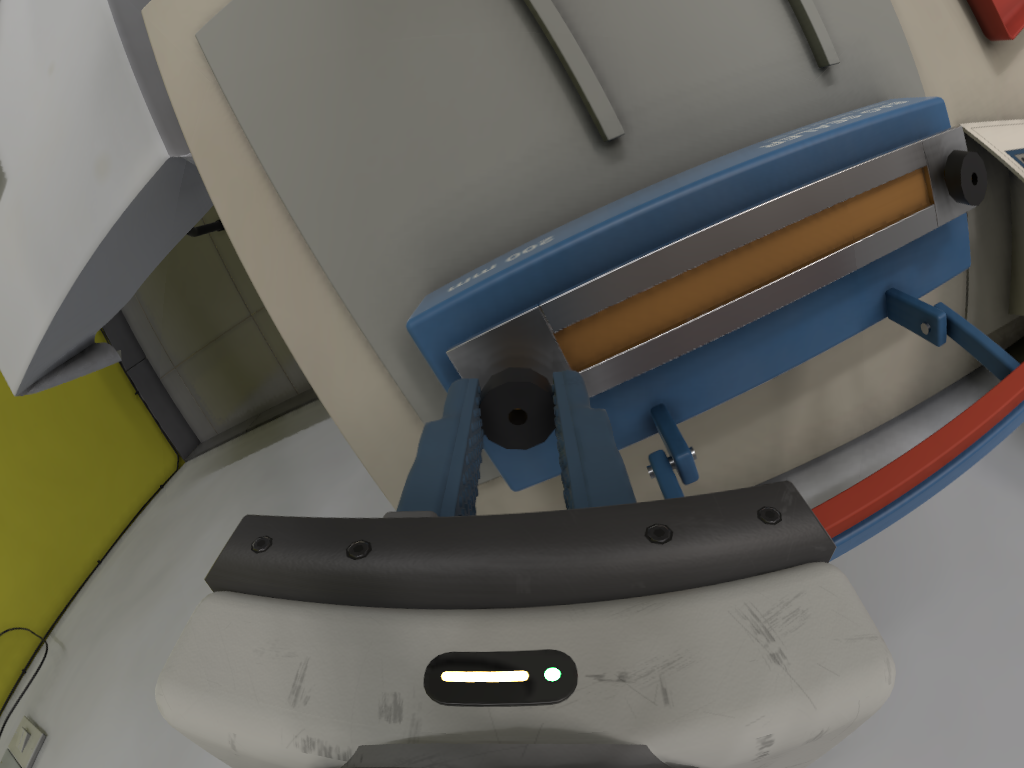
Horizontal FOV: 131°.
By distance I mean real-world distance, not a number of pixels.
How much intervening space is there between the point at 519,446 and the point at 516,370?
27mm

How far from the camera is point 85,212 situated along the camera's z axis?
0.28 meters

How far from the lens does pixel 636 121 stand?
199 millimetres

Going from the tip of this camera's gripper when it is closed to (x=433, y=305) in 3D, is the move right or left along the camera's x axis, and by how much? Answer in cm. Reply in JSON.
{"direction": "left", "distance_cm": 3.7}

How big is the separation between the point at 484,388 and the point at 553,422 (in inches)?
1.07

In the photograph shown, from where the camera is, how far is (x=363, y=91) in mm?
192

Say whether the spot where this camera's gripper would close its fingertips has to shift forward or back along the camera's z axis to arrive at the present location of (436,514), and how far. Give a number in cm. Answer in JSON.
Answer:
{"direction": "back", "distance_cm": 7.1}

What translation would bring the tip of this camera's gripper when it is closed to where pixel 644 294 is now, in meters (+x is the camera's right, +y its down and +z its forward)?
(0.051, -0.041, 0.007)

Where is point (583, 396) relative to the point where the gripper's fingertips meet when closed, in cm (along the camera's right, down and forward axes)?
(2.0, -0.1, -2.4)

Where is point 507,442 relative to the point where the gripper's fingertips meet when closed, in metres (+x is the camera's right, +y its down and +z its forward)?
(-0.004, 0.015, -0.006)

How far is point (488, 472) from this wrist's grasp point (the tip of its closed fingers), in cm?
14.4

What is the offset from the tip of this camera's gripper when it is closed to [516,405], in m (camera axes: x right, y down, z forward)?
(-0.001, 0.002, -0.012)

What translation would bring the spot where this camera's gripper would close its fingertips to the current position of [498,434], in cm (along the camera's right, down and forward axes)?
(-0.7, 1.2, -0.7)

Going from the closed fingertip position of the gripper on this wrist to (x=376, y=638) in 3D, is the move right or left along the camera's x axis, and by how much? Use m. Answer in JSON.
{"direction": "left", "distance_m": 0.021}

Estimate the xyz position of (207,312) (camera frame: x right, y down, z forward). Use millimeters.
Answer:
(-898, -211, 1098)

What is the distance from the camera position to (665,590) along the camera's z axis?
0.193ft

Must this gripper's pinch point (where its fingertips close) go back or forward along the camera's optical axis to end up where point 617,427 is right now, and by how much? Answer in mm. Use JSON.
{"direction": "forward", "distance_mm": 55}

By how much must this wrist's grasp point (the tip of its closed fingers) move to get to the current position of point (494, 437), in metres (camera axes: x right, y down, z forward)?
(-0.008, 0.013, -0.007)

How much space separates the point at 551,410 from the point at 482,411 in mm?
24

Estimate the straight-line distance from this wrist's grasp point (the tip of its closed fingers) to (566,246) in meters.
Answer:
0.07
